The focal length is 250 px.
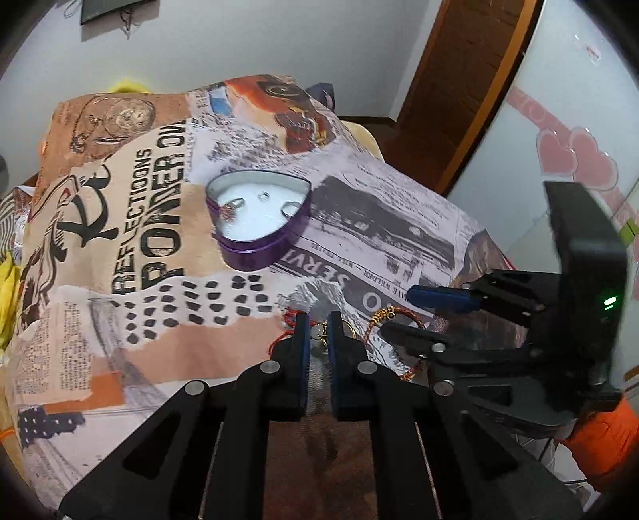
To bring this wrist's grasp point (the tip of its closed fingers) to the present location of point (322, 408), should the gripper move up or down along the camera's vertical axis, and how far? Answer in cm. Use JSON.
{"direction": "down", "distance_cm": 5.8}

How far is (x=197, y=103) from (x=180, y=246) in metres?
0.56

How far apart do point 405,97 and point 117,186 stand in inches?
86.78

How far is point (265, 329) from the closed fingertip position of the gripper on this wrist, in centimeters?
5.3

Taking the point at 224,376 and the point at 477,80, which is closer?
the point at 224,376

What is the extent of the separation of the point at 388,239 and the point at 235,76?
1375 mm

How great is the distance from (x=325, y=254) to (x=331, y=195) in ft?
0.28

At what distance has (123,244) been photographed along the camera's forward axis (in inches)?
6.94

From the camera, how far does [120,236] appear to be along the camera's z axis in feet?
0.60

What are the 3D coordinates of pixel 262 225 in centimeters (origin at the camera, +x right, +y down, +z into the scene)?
(-4.8, -2.7, 20.0)

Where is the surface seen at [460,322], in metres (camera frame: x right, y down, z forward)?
(0.117, 0.054, 0.176)

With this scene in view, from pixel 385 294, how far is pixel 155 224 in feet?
0.69

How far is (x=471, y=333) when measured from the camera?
0.17 m

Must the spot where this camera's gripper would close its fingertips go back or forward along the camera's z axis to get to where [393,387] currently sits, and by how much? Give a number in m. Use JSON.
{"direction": "back", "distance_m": 0.063}

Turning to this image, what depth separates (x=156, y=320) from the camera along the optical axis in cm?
13.7

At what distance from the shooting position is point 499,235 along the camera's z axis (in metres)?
0.97

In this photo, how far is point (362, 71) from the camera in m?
1.40

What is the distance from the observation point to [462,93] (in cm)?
125.7

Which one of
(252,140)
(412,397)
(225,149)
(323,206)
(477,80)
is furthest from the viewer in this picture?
(477,80)

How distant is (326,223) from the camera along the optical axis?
0.24m

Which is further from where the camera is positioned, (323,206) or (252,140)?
(252,140)

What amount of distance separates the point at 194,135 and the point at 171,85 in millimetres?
1094

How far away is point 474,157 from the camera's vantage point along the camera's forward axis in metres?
0.95

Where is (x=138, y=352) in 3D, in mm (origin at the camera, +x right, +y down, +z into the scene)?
(-115, 59, 115)

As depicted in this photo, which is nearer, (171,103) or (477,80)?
(171,103)

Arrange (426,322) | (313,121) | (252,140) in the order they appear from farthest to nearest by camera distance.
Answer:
(313,121)
(252,140)
(426,322)

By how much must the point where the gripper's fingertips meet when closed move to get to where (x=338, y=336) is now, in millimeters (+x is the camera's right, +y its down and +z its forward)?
(8, -2, -30)
